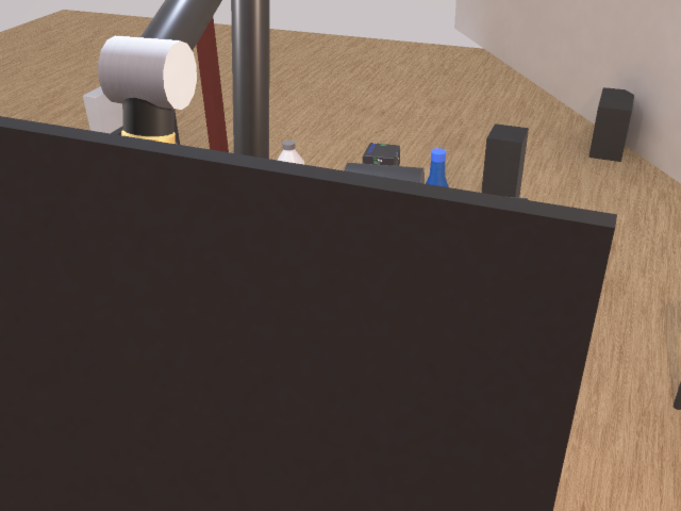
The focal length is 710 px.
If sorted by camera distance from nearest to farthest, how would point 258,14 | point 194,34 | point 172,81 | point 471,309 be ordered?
point 471,309 < point 172,81 < point 194,34 < point 258,14

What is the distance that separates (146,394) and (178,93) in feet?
1.15

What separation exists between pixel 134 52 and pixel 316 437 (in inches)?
18.78

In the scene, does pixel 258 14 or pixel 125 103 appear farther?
pixel 258 14

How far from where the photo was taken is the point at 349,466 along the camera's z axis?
0.72 m

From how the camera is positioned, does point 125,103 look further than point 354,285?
Yes

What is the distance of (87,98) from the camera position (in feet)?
8.56

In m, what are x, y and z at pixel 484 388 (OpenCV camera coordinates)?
(0.121, 0.112, 0.599)

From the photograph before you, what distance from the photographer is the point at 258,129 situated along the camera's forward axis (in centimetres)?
117.7

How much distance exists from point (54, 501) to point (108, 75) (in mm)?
603

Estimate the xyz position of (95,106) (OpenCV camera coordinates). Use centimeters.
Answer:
(-90.2, -54.6, 261.5)

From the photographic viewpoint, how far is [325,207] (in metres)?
0.56

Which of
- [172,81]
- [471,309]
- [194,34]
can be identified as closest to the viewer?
[471,309]

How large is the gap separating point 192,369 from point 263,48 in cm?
60.2

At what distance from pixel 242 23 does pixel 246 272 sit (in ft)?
2.01

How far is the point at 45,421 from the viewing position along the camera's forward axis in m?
0.90

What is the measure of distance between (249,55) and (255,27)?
45 millimetres

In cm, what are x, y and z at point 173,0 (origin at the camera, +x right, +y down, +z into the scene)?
(-20.9, -32.0, 89.2)

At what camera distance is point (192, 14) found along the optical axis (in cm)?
89.0

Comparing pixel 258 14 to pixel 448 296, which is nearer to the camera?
pixel 448 296

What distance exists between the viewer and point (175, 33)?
0.86 m

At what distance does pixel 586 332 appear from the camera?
53.3 cm

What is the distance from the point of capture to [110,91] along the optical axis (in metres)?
0.84
